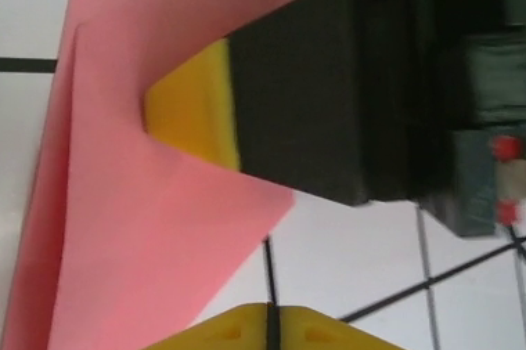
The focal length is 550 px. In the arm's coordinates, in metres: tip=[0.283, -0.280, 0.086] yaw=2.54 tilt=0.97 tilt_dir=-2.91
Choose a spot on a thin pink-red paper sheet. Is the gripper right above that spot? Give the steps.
Thin pink-red paper sheet: at (137, 230)
Going straight down, the gripper lands at: (76, 299)
Error right in the picture ≈ 0.017 m
Error up in the picture ≈ 0.019 m
Picture right, in the arm's axes = (cos(yaw), sin(yaw)) = (cos(2.54), sin(2.54)) = (-0.824, 0.566)
Picture up, in the arm's axes = (-sin(yaw), cos(yaw)) = (-0.566, -0.824)
Move = error right × picture right + error up × picture up = 0.017 × (-0.824, 0.566) + 0.019 × (-0.566, -0.824) = (-0.025, -0.006) m
Target = tip + move = (0.283, -0.280) + (-0.025, -0.006) = (0.258, -0.286) m
Length of the move = √((-0.025)² + (-0.006)²) = 0.026 m
Lined up (within 0.02 m)? 0.026 ≥ 0.02, so no
